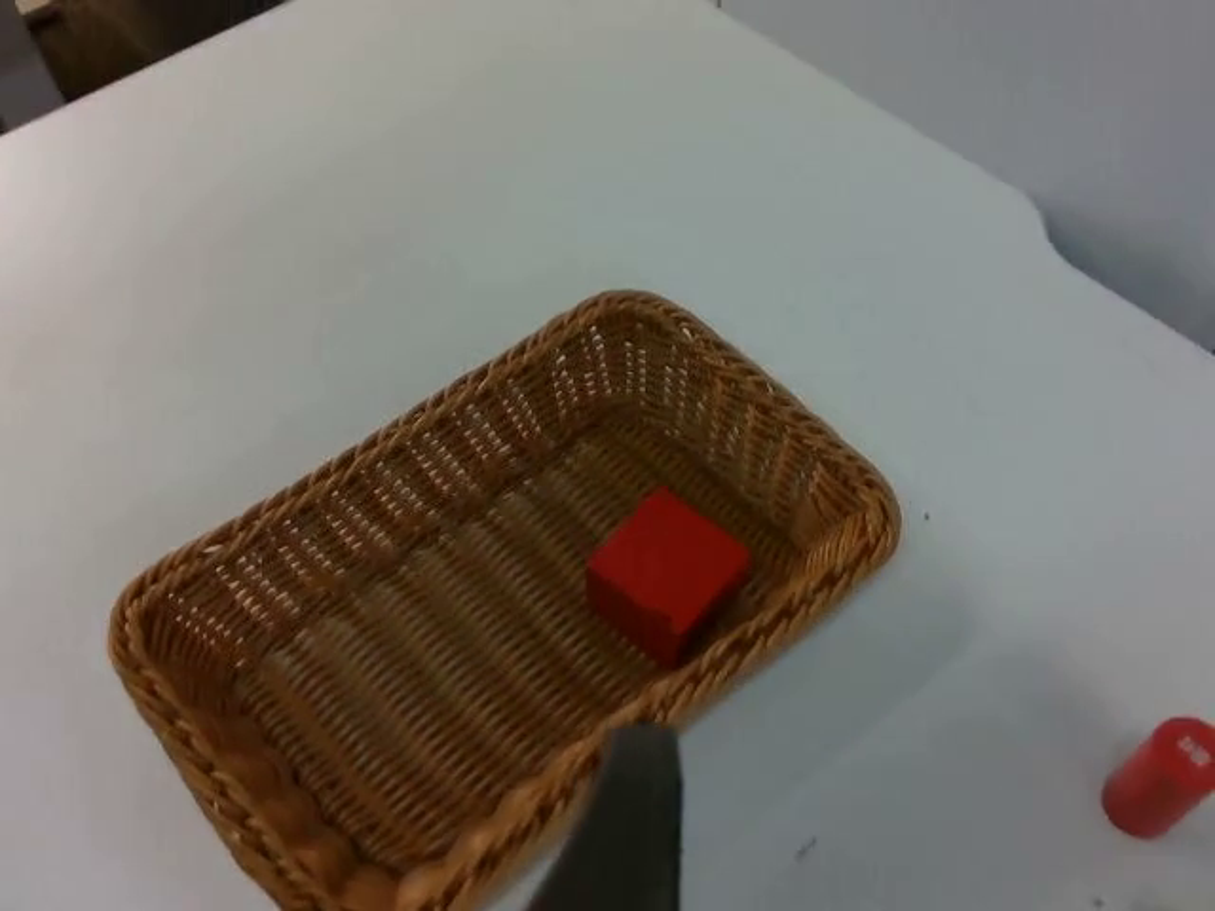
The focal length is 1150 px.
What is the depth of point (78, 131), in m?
0.748
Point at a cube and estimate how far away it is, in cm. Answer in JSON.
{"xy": [667, 568], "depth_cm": 47.4}
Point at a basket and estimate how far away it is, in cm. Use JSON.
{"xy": [627, 302], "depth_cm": 55.9}
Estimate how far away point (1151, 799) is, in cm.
44.6
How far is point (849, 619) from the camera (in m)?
0.533
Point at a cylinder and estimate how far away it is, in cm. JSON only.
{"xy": [1160, 775], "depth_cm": 43.2}
